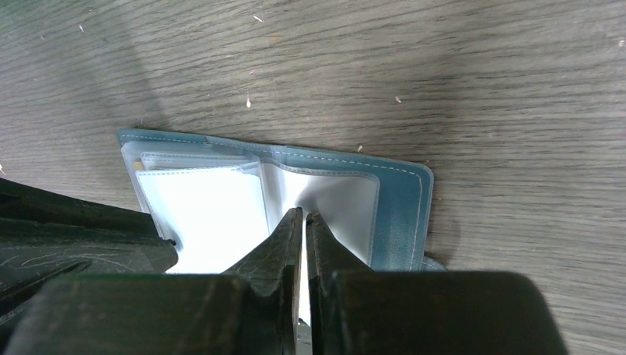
**Question:** What distance separates the surface at (470, 47) from the camera? A rough figure will do.
**Answer:** About 10 cm from the camera.

**Question:** What distance separates the surface at (214, 102) from the camera? A rough figure will do.
**Answer:** About 14 cm from the camera.

**Question:** What distance separates the surface at (184, 45) from the camera? A rough figure will do.
**Answer:** About 14 cm from the camera.

**Question:** What distance separates the surface at (91, 60) from the camera? A rough figure will do.
**Answer:** About 16 cm from the camera.

**Question:** What distance separates the surface at (488, 75) from the camera? A rough figure will do.
**Answer:** About 10 cm from the camera.

**Question:** What distance separates the surface at (464, 79) from the camera? A rough figure will do.
**Answer:** About 10 cm from the camera.

**Question:** So how far away from us is the surface at (601, 175) in this picture? A rough figure will do.
**Answer:** The surface at (601, 175) sits about 10 cm away.

